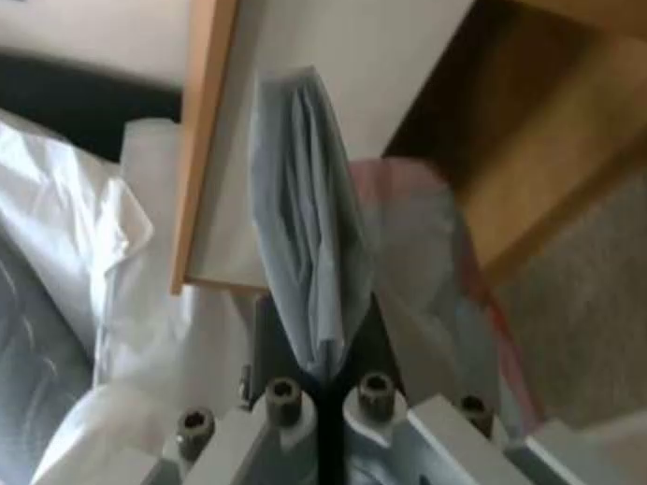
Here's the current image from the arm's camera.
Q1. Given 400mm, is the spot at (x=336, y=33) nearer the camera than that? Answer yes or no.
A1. yes

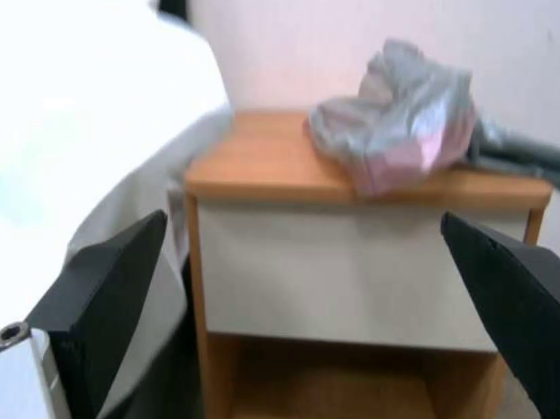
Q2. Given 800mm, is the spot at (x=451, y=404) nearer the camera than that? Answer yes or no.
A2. yes

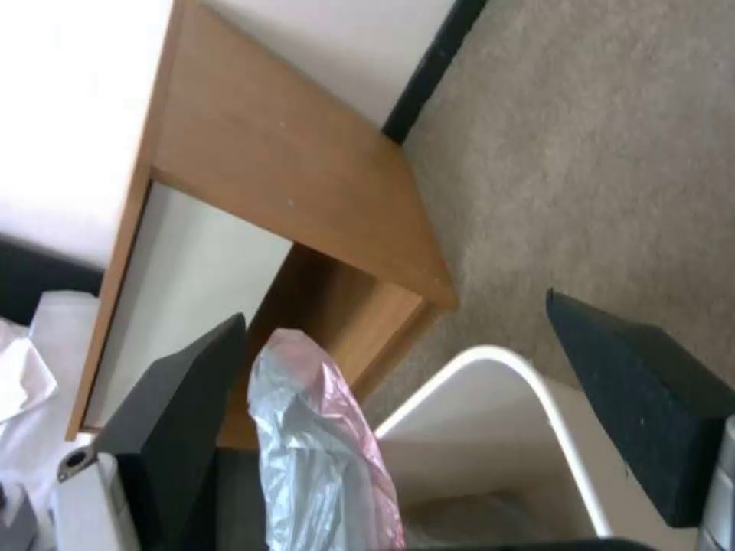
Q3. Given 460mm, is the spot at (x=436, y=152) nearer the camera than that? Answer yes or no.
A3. no

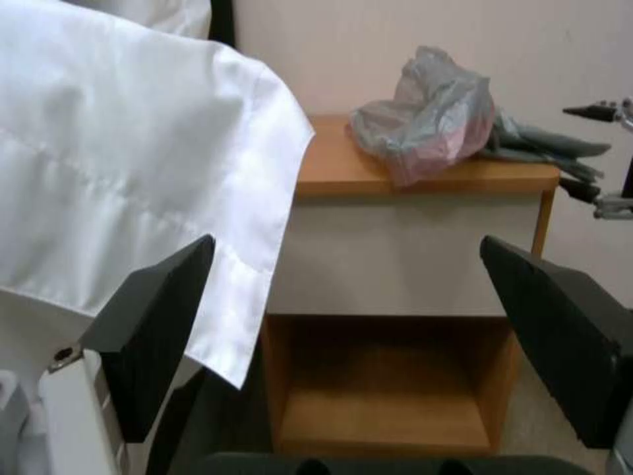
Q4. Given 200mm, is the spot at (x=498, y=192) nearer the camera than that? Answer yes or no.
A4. no

